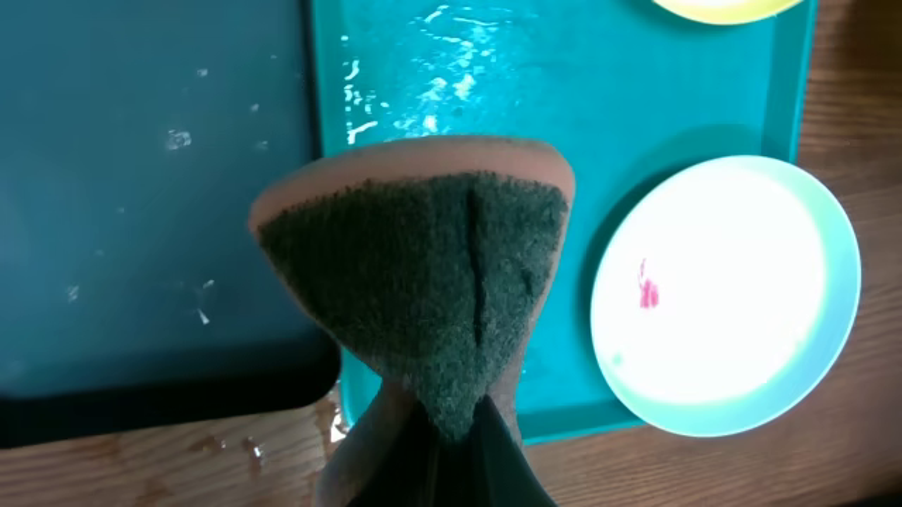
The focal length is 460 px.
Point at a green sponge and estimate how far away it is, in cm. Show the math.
Location: (412, 259)
Edges: (348, 347), (504, 177)
Size in the image = √((504 − 348)² + (347 − 177)²) = 231 px
Actual size ≈ 4.1 cm
Distance = focal length × actual size ÷ size in the image = 460 × 4.1 ÷ 231 = 8.2 cm
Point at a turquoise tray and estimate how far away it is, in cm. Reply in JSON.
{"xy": [656, 92], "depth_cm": 28.1}
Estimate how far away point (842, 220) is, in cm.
30.5
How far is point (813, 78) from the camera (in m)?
0.31
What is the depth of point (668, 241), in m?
0.30
